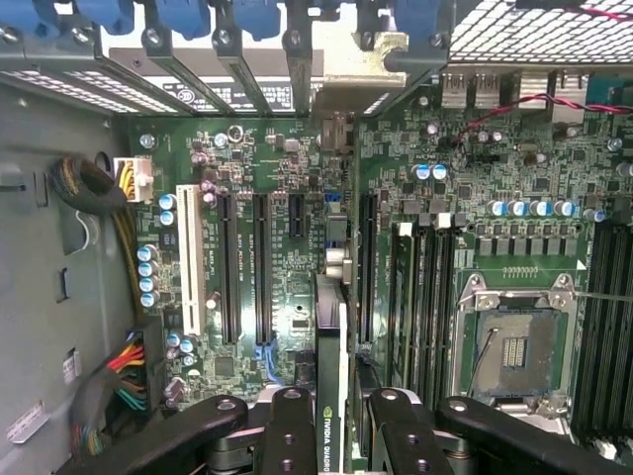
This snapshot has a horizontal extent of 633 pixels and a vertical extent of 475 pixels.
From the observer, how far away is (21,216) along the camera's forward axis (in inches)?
5.83

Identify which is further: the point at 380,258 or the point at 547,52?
the point at 380,258

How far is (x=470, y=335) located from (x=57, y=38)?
24.5 cm

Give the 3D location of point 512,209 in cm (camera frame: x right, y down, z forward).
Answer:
(11.3, -1.9, 22.3)

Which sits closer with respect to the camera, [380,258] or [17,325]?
[17,325]

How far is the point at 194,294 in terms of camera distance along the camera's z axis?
0.736 ft

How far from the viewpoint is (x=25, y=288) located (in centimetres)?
15.1

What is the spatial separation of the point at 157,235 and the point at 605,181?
0.268 meters

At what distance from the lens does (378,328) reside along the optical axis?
0.239 metres

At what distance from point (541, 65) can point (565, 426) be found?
0.216 metres

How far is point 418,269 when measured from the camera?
0.234 metres

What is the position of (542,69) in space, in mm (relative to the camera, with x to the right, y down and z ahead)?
(110, -84, 187)

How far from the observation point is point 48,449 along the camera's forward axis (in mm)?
163

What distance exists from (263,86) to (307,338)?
0.150 meters

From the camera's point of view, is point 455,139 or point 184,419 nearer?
point 184,419

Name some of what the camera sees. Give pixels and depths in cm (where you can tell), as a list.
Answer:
- processor socket [514,345]: 24.3 cm
- gpu [332,345]
- green motherboard [266,157]: 22.4 cm

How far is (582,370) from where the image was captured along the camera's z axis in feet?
0.811

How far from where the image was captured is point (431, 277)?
23.5 centimetres
